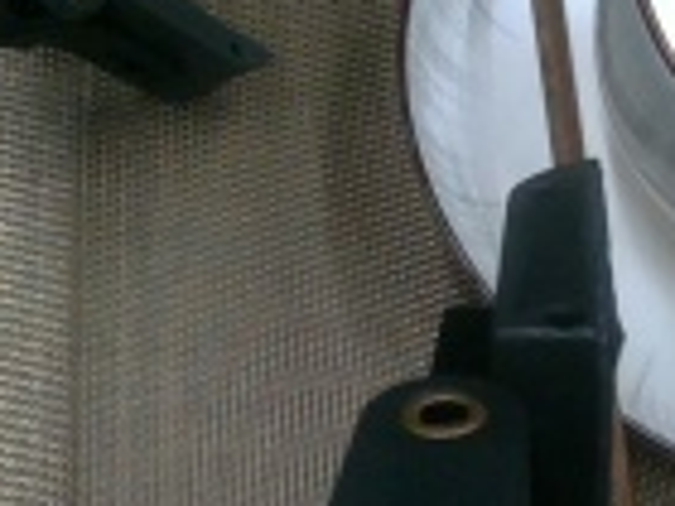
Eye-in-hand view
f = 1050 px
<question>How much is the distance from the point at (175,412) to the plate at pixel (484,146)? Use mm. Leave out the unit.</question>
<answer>84</answer>
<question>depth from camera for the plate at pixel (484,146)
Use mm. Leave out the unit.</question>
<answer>229</answer>
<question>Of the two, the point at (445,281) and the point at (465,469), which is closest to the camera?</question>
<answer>point at (465,469)</answer>
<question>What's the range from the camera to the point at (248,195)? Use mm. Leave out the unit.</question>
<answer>236</answer>
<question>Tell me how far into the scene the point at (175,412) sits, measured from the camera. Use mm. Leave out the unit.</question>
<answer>215</answer>
